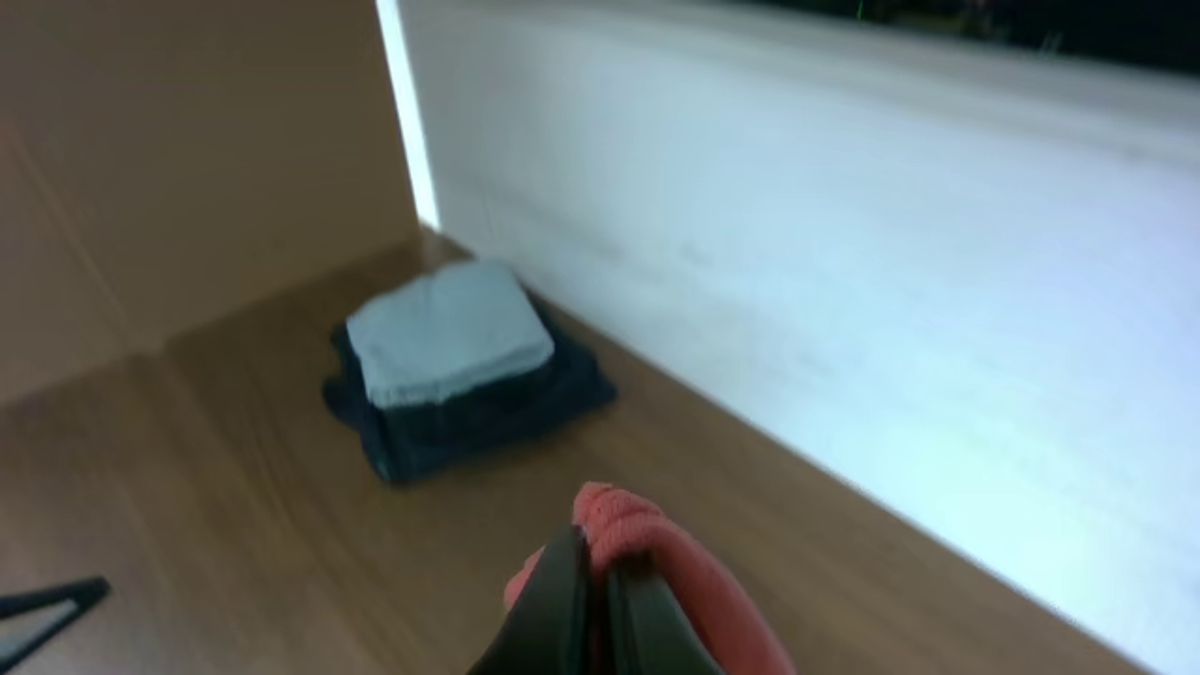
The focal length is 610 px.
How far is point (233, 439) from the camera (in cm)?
65.1
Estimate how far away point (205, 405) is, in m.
0.689
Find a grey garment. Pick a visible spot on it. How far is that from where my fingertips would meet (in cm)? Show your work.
Where the fingertips would meet: pixel (593, 560), depth: about 9.5 cm
Grey garment: pixel (447, 334), depth: about 67.7 cm
Ahead = object depth - fingertip depth = 67.7 - 9.5 = 58.2 cm
Right of the fingertips: about -16.3 cm
Down from the fingertips: about -3.7 cm
Straight-line distance = sqrt(ahead^2 + right^2 + down^2) = sqrt(58.2^2 + (-16.3)^2 + (-3.7)^2) = 60.6 cm
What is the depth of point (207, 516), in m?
0.575
